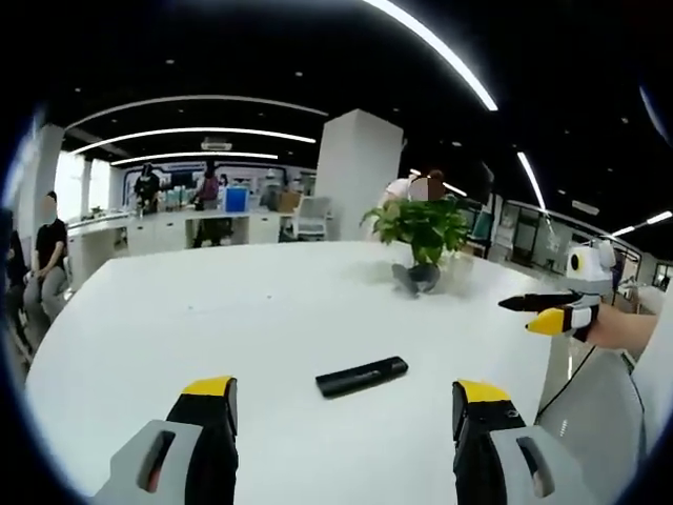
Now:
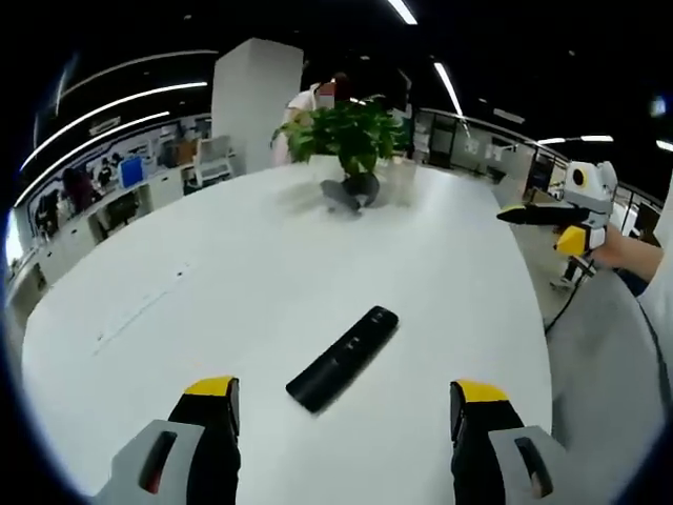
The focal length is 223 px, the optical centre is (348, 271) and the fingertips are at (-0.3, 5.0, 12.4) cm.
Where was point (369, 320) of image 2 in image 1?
[388, 363]
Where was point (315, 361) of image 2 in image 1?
[342, 371]
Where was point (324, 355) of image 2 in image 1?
[350, 370]
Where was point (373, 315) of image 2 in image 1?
[392, 361]
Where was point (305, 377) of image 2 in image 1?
[332, 377]
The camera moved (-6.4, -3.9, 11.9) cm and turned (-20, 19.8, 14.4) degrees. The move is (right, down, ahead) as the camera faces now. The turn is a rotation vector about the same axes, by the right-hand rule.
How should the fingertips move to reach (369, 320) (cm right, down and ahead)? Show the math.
In image 1: (388, 363)
Lens distortion: too large to triangulate
Estimated depth ~ 24.8 cm
Right of the camera = (x - centre x) * depth / focal length = (369 - 348) * 24.8 / 223 = 2.3 cm
Down from the camera = (y - centre y) * depth / focal length = (320 - 271) * 24.8 / 223 = 5.4 cm
From the fingertips = (right, down, depth) - fingertips = (2.3, 5.4, 24.8) - (-0.3, 5.0, 12.4) = (2.6, 0.4, 12.4) cm
Between the fingers? no
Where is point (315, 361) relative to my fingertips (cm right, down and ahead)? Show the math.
In image 1: (342, 371)
Lens distortion: too large to triangulate
Estimated depth ~ 20.5 cm
Right of the camera ~ -3.2 cm
Down from the camera ~ 8.8 cm
From the fingertips = (right, down, depth) - fingertips = (-3.2, 8.8, 20.5) - (-0.3, 5.0, 12.4) = (-2.9, 3.8, 8.1) cm
Between the fingers? no
